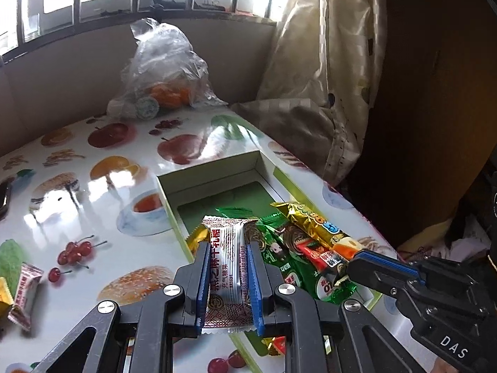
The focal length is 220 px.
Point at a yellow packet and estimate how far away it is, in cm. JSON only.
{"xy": [312, 223], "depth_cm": 21.2}
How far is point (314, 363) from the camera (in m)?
0.043
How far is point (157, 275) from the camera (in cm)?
19.7
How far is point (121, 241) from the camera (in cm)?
21.7
